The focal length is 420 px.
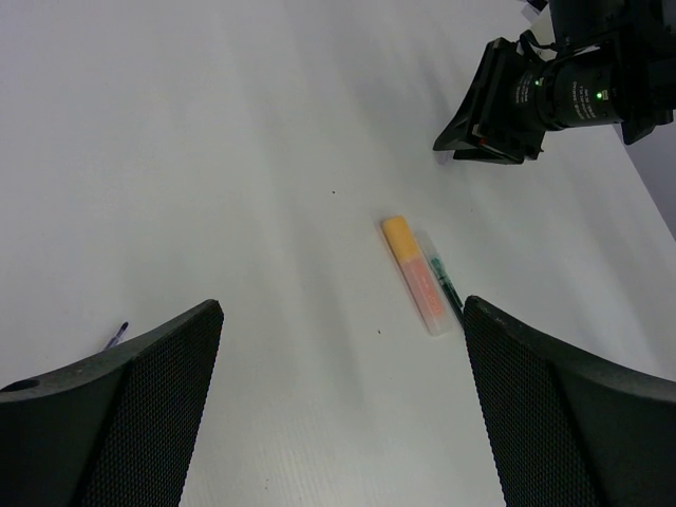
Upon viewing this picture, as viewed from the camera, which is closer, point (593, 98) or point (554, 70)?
point (593, 98)

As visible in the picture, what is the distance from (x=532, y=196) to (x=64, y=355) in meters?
0.51

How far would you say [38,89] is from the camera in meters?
0.32

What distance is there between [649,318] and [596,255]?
0.346 feet

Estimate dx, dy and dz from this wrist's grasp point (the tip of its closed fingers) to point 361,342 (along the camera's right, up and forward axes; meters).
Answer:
(0.017, -0.055, 0.201)

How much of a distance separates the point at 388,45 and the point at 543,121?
250 millimetres

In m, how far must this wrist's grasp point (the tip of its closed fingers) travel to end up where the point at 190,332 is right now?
0.05

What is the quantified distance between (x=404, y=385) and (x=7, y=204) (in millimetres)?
324

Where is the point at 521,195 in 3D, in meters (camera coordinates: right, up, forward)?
(0.221, 0.074, 0.514)

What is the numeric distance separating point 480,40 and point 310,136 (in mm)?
374

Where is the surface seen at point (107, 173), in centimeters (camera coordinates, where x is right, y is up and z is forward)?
(-18.2, 6.3, 31.5)

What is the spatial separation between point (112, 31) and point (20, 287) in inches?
9.51

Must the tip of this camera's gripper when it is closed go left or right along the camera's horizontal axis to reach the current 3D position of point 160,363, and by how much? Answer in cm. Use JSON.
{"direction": "left", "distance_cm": 4.3}

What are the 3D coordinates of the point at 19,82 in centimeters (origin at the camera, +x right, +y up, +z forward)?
(-24.8, 13.2, 31.4)

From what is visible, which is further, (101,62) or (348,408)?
(101,62)

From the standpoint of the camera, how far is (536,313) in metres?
0.45

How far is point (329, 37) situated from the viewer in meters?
0.48

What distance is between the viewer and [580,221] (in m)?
0.55

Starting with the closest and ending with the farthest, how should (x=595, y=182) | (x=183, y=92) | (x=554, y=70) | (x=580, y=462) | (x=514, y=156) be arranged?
(x=580, y=462) → (x=554, y=70) → (x=183, y=92) → (x=514, y=156) → (x=595, y=182)

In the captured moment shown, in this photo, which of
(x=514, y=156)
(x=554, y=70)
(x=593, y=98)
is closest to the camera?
(x=593, y=98)

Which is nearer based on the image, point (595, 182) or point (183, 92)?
point (183, 92)

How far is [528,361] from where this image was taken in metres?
0.10

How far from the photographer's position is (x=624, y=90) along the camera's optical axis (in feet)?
0.92

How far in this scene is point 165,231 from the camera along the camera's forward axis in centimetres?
31.7

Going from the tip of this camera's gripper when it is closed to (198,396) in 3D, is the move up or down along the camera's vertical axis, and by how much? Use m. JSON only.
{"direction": "down", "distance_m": 0.024}

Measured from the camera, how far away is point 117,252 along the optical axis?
297 mm

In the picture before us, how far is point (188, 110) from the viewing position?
1.199ft
